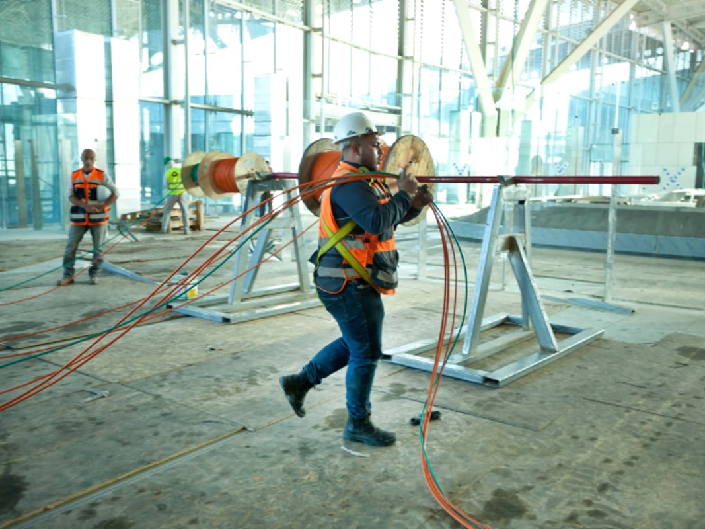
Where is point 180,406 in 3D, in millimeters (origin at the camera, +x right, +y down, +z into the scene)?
(-1176, 970, 4232)

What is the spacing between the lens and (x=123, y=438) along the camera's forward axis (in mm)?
3707

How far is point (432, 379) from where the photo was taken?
12.8ft

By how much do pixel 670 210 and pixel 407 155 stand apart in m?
7.25

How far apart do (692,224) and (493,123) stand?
551 cm

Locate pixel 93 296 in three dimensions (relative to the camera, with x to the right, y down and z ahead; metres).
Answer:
(-3.40, 0.42, 8.12)

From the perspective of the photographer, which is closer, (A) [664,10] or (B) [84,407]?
(B) [84,407]

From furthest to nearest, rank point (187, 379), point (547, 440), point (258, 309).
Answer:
point (258, 309) → point (187, 379) → point (547, 440)

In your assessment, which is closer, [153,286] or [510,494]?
[510,494]

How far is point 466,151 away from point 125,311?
31.8ft

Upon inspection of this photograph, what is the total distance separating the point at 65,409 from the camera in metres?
4.16

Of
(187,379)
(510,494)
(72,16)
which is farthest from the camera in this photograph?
(72,16)

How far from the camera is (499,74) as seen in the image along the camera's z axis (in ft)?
68.3

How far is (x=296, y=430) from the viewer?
3864 millimetres

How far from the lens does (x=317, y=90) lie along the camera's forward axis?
74.9ft

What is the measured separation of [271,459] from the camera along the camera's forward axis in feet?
11.3

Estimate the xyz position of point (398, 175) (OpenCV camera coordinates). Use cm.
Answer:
(26, -51, 356)

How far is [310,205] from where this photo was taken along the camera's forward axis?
5.87m

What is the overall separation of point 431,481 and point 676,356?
354 centimetres

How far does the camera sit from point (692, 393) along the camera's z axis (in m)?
4.58

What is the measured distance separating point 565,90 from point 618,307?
26.6 ft

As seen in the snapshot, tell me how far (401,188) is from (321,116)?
58.7ft

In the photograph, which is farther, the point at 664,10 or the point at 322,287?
the point at 664,10
